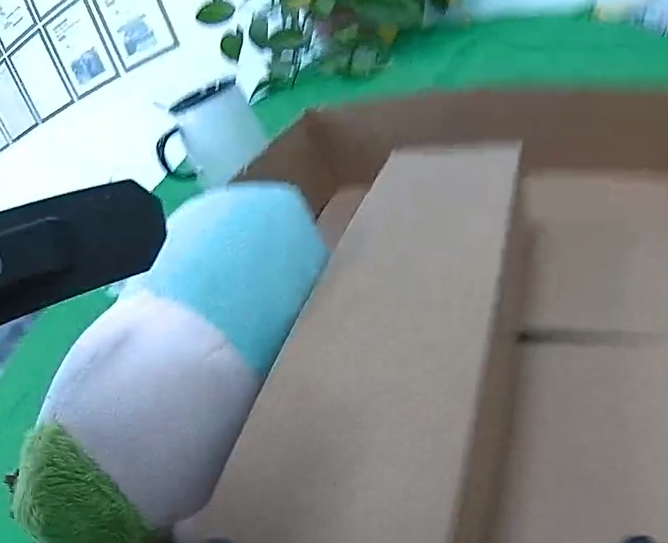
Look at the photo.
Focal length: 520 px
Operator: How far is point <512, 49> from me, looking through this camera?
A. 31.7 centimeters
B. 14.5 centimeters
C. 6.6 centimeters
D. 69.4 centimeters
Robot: D.
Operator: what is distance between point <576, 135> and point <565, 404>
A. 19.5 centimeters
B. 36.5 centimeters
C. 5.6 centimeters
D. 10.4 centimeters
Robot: A.
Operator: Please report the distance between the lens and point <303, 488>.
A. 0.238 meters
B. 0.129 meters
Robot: B.
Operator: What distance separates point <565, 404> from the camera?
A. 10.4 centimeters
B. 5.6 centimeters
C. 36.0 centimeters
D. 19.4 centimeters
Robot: D.
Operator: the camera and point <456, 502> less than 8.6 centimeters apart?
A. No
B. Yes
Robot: A.
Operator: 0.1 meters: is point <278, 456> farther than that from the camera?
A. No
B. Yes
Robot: B.
